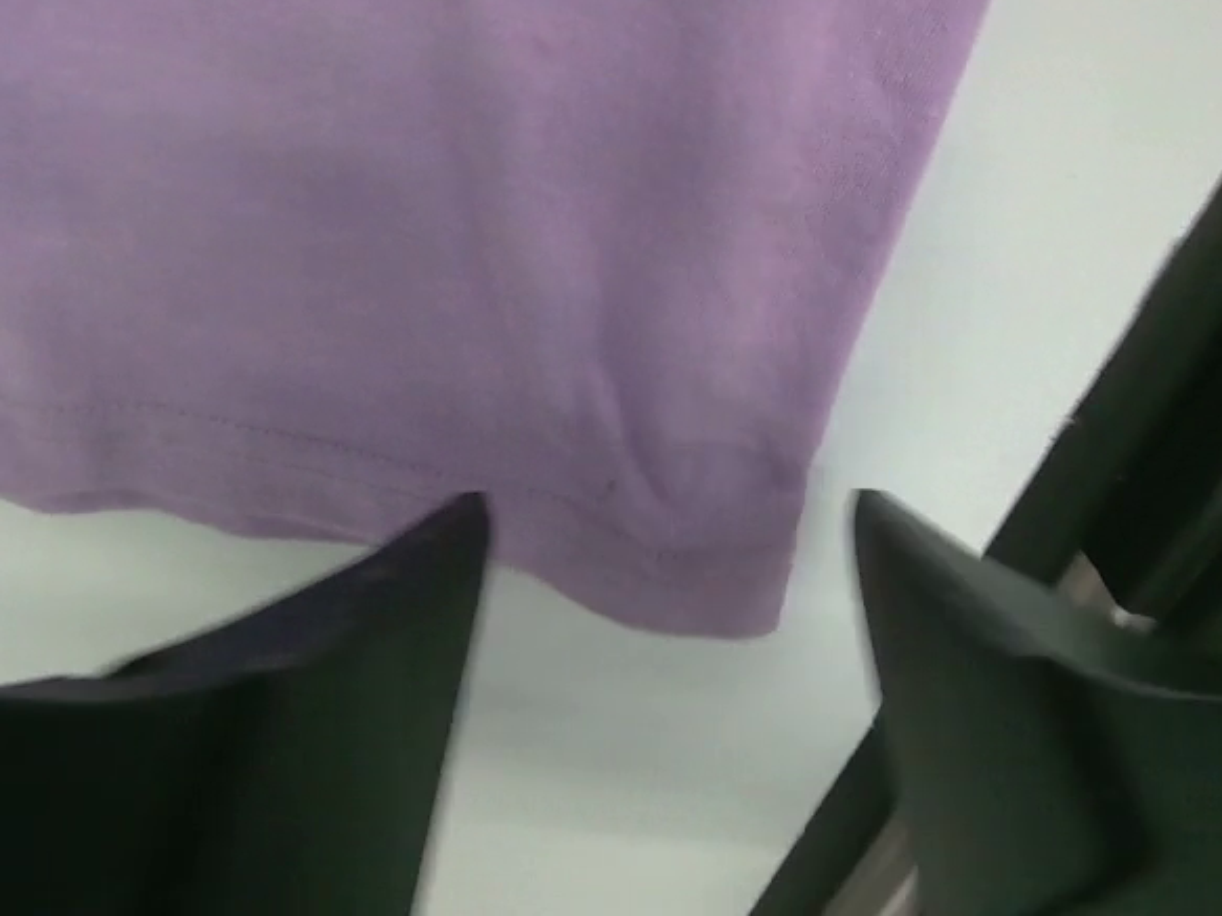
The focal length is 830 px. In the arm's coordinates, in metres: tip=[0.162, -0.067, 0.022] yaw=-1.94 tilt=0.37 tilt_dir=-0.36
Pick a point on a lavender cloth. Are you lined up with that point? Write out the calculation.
Lavender cloth: pixel (403, 208)
Going straight down, the gripper lands at: (657, 479)
Gap right in the picture ≈ -0.038 m
Gap up in the picture ≈ 0.054 m
Picture right, in the arm's axes = (cos(yaw), sin(yaw)) = (cos(-1.94), sin(-1.94)) = (-0.361, -0.933)
Picture up, in the arm's axes = (-sin(yaw), cos(yaw)) = (0.933, -0.361)
Move = gap right × picture right + gap up × picture up = -0.038 × (-0.361, -0.933) + 0.054 × (0.933, -0.361) = (0.064, 0.016) m
Goal = tip + move = (0.162, -0.067) + (0.064, 0.016) = (0.226, -0.051) m
Distance to move = √(0.064² + 0.016²) = 0.066 m
Lined up (within 0.02 m)? 0.066 ≥ 0.02, so no
